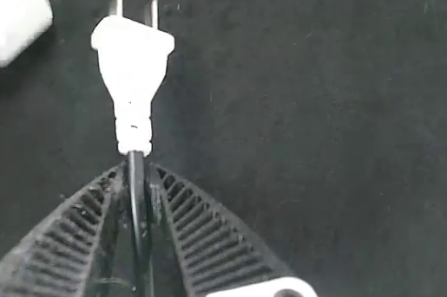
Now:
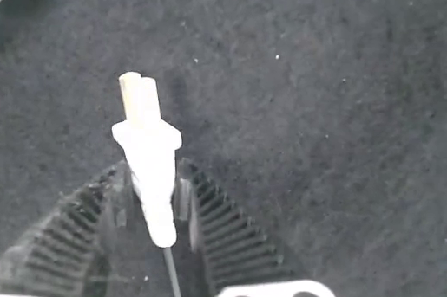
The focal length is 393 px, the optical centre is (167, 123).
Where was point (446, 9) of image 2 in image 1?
[318, 49]
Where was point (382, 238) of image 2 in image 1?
[327, 226]
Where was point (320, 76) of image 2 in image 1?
[248, 98]
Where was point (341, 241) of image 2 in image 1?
[296, 232]
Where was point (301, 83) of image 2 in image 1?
[236, 104]
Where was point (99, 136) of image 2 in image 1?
[89, 156]
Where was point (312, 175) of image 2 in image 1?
[260, 175]
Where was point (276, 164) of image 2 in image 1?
[231, 168]
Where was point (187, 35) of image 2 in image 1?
hidden
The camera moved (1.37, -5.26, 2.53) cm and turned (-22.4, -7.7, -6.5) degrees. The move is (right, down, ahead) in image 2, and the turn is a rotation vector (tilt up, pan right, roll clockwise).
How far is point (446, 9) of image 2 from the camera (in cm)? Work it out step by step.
In image 1: (318, 49)
Lens distortion: small
With the camera's turn undone = (318, 49) rotated by (22.4, 7.7, 6.5) degrees = (435, -118)
Disparity in y = -118 - 9 = -127 px
Pixels from centre = -118 - 123 = -241 px
Depth = (focal length * move down - pixels from centre * move ahead) / disparity = (393 * (-5.26) - (-241) * 2.53) / (-127) = (-2067.18 - (-609.73)) / (-127) = -1457.45 / (-127) = 11.5 cm
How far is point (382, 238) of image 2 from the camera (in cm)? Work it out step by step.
In image 1: (327, 226)
Lens distortion: small
With the camera's turn undone = (327, 226) rotated by (22.4, 7.7, 6.5) degrees = (381, 92)
Disparity in y = 92 - 238 = -146 px
Pixels from centre = 92 - 123 = -31 px
Depth = (focal length * move down - pixels from centre * move ahead) / disparity = (393 * (-5.26) - (-31) * 2.53) / (-146) = (-2067.18 - (-78.43)) / (-146) = -1988.75 / (-146) = 13.6 cm
